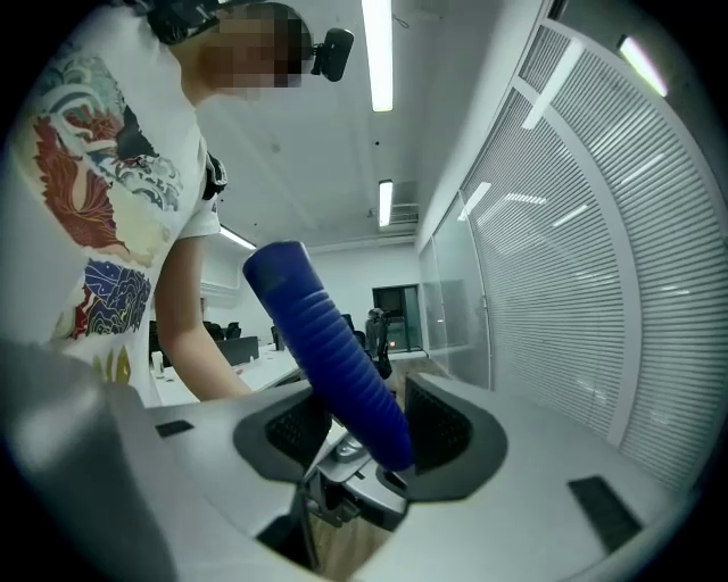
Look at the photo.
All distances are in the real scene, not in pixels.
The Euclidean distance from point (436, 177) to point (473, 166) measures 3.6 ft.
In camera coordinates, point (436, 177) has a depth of 7.5 ft.
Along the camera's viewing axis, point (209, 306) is 12.4 ft out.
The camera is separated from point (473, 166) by 4.4 ft.
